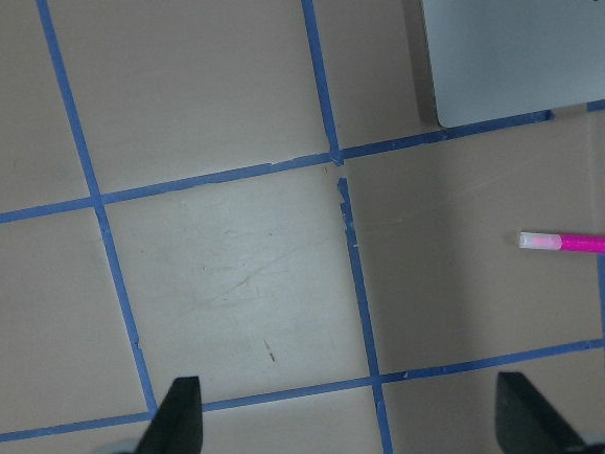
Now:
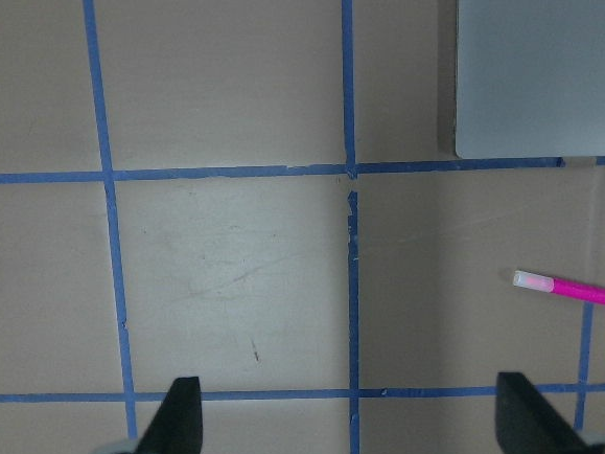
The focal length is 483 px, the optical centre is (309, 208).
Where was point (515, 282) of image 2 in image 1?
[522, 245]
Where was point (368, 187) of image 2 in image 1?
[356, 172]
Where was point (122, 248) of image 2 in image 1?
[123, 270]
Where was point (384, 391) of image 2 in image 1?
[405, 374]
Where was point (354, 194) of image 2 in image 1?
[343, 180]
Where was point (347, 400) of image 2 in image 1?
[370, 387]
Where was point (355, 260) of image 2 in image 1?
[355, 247]
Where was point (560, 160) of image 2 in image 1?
[549, 113]
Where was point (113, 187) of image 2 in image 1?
[104, 211]
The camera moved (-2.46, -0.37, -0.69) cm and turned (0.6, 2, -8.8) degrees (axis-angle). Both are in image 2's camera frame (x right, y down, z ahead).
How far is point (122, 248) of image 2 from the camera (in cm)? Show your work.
Same point in image 1: (123, 270)
Lens distortion: small
Without the rotation = (123, 270) rotated by (-0.6, -2, 8.8) degrees = (95, 245)
Parallax in x = 95 - 122 = -27 px
Pixels from centre = 95 - 309 = -214 px
Depth = (focal length * move right - pixels from centre * move ahead) / parallax = (483 * (-2.46) - (-214) * (-0.69)) / (-27) = (-1188.18 - 147.66) / (-27) = -1335.84 / (-27) = 49.5 cm
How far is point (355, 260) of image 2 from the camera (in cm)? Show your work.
Same point in image 1: (355, 247)
Lens distortion: small
Without the rotation = (355, 247) rotated by (-0.6, -2, 8.8) degrees = (331, 257)
Parallax in x = 331 - 355 = -24 px
Pixels from centre = 331 - 309 = 22 px
Depth = (focal length * move right - pixels from centre * move ahead) / parallax = (483 * (-2.46) - 22 * (-0.69)) / (-24) = (-1188.18 - (-15.18)) / (-24) = -1173 / (-24) = 48.9 cm
